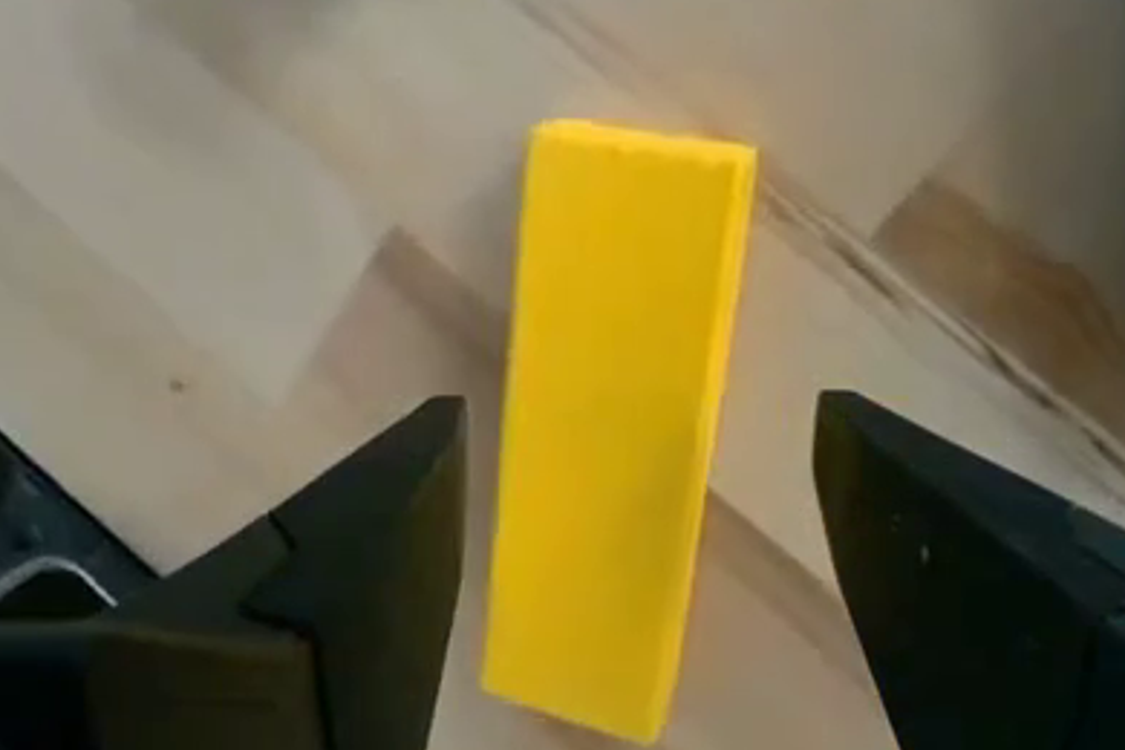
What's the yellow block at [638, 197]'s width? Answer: 28mm
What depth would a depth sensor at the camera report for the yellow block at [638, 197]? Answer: 117mm
